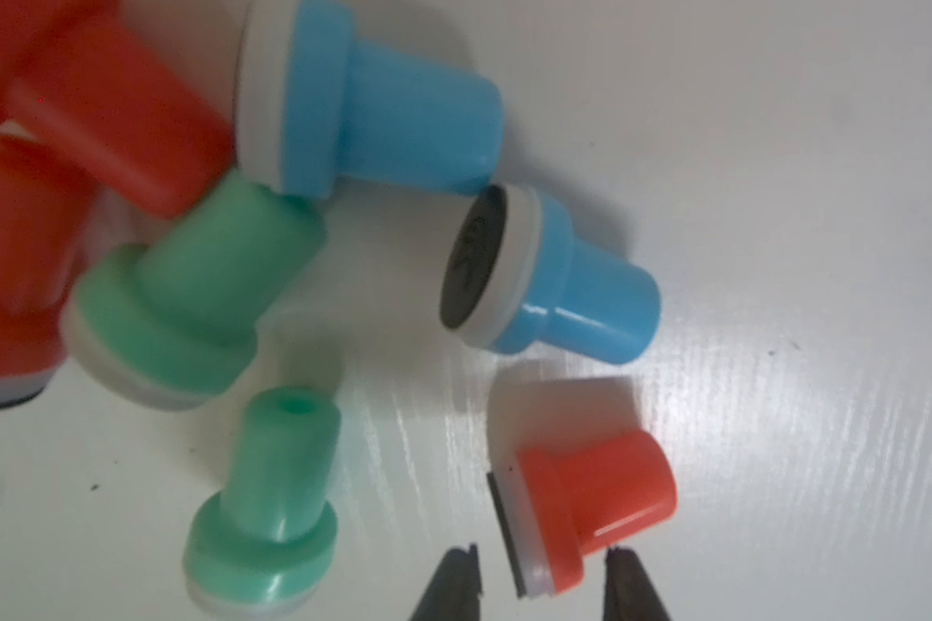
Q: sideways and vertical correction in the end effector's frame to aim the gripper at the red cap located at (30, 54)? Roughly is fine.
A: left 7 centimetres, then up 8 centimetres
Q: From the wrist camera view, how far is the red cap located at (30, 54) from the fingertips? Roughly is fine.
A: 10 centimetres
